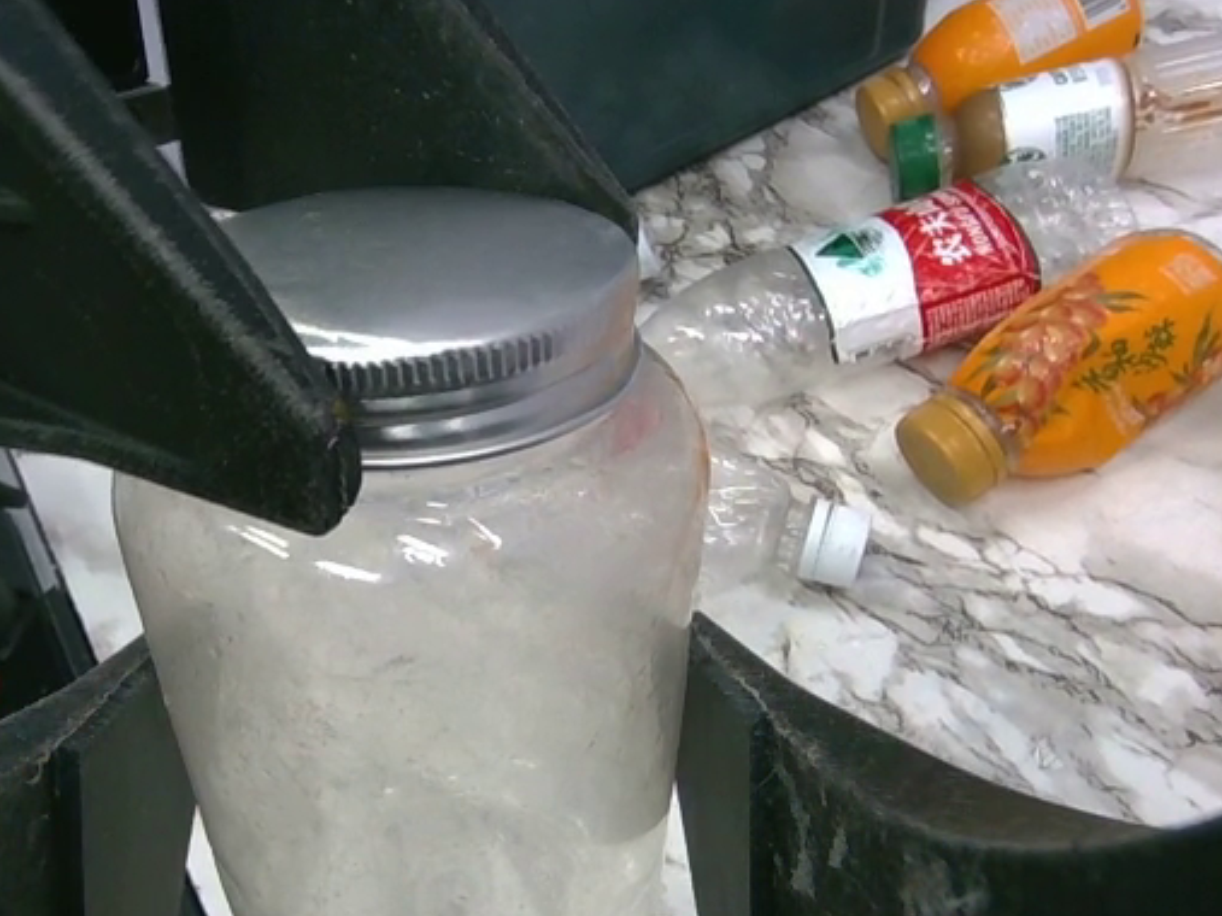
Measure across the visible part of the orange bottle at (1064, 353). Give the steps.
True size: about 6.4 cm
Edge pixels: (1028, 304), (1129, 442)
Size in the image = sqrt((1129 - 1028)^2 + (442 - 304)^2) = 171 px
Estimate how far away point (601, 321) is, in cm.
9.0
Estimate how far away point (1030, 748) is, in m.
0.311
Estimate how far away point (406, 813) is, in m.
0.103
